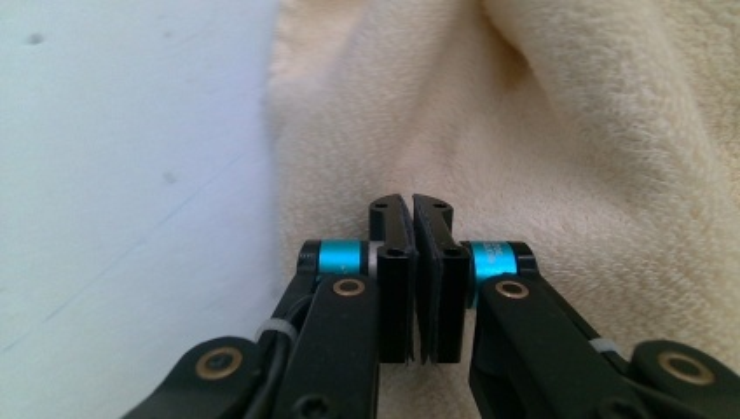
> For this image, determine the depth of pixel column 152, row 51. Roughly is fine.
155 millimeters
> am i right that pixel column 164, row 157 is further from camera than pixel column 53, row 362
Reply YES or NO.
YES
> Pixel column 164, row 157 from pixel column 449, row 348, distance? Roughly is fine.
114 millimeters
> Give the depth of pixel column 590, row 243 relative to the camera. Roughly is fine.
94 millimeters
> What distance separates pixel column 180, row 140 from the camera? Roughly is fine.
136 millimeters
